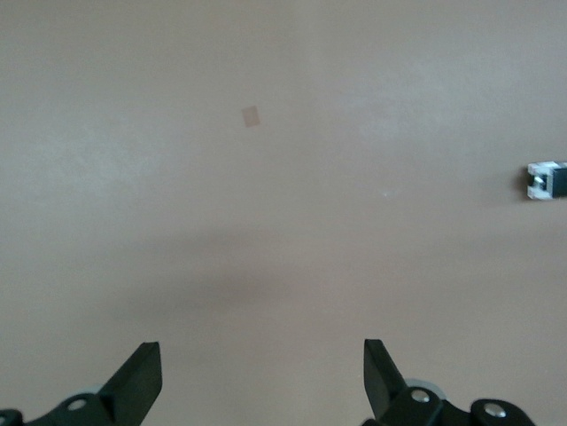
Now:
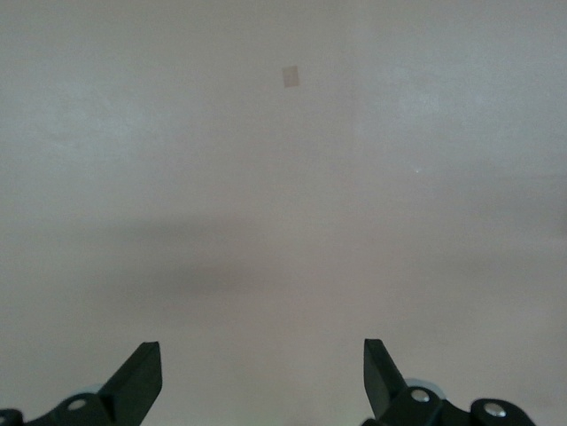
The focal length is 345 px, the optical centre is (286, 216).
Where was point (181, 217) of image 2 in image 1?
[161, 261]
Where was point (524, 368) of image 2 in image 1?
[522, 382]
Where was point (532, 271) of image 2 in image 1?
[516, 282]
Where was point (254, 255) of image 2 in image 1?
[235, 291]
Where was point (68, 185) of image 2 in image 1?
[53, 240]
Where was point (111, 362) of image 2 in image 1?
hidden
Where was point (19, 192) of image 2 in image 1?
[8, 251]
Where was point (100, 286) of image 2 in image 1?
[92, 334]
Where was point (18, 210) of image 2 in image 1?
[8, 269]
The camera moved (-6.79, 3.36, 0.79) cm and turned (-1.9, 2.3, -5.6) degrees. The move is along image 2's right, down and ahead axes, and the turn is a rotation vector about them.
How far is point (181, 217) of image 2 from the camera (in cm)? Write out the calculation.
In image 1: (161, 261)
Lens distortion: small
With the camera's turn undone = (161, 261) rotated by (1.9, -2.3, 5.6) degrees = (142, 237)
Disparity in x = 142 - 181 = -39 px
Pixels from centre = 142 - 286 = -144 px
Depth = (focal length × move right - pixels from centre × move ahead) / disparity = (345 × (-6.79) - (-144) × 0.79) / (-39) = (-2342.55 - (-113.76)) / (-39) = -2228.79 / (-39) = 57.1 cm
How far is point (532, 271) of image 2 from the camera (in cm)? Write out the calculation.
In image 1: (516, 282)
Lens distortion: small
With the camera's turn undone = (516, 282) rotated by (1.9, -2.3, 5.6) degrees = (488, 289)
Disparity in x = 488 - 532 = -44 px
Pixels from centre = 488 - 286 = 202 px
Depth = (focal length × move right - pixels from centre × move ahead) / disparity = (345 × (-6.79) - 202 × 0.79) / (-44) = (-2342.55 - 159.58) / (-44) = -2502.13 / (-44) = 56.9 cm
